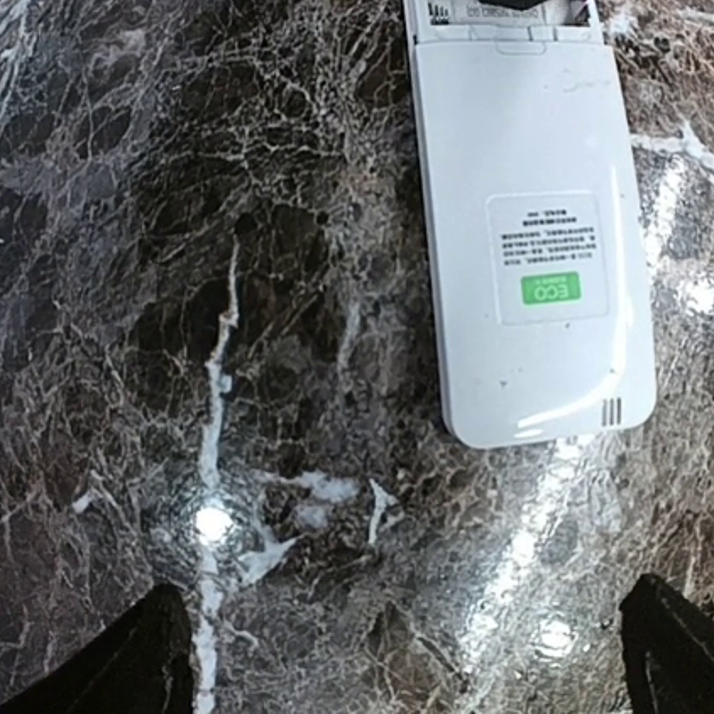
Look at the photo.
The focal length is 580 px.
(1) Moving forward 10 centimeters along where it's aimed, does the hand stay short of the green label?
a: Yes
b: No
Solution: b
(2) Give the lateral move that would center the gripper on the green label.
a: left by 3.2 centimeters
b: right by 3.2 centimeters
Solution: b
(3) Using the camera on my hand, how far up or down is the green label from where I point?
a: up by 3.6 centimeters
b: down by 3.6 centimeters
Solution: a
